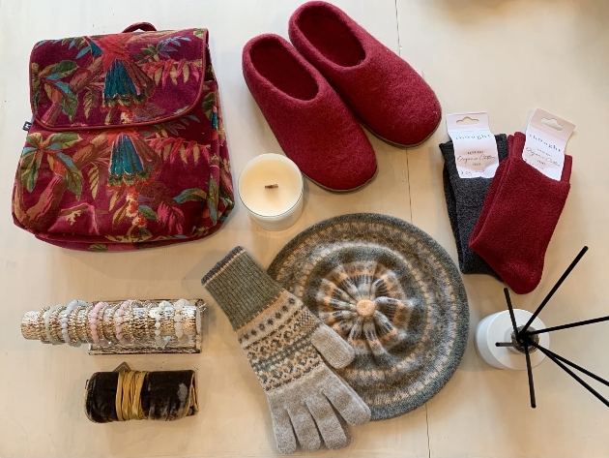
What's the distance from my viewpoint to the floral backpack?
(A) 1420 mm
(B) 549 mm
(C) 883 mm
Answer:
C
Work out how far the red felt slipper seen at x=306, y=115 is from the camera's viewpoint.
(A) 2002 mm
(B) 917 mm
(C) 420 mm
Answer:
B
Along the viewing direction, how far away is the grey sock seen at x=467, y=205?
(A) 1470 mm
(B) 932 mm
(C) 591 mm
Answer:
B
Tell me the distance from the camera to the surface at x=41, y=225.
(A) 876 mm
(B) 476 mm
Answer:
A
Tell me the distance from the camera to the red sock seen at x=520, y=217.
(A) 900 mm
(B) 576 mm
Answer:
A
